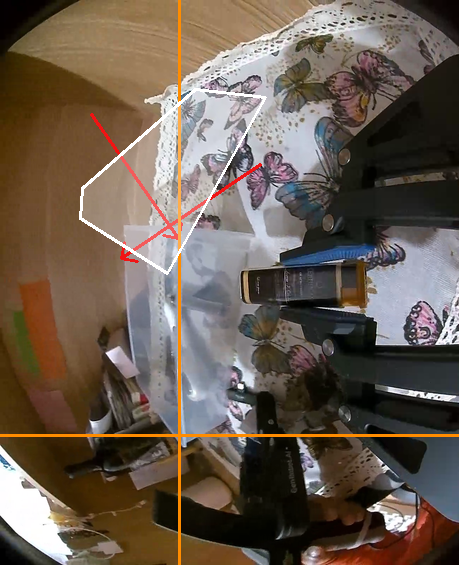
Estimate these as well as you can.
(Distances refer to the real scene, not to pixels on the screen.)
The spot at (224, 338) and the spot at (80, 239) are 29.8 cm apart.
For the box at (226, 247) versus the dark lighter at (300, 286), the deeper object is the box.
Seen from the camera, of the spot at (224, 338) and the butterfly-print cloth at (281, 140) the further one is the spot at (224, 338).
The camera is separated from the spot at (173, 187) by 28.9 cm.
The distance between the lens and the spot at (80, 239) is 29.9 cm.
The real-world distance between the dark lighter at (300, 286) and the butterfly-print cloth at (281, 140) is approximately 13.3 cm.
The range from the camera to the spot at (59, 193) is 24.6 cm.
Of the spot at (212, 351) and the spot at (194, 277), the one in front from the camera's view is the spot at (194, 277).
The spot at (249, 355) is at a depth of 21.6 cm.
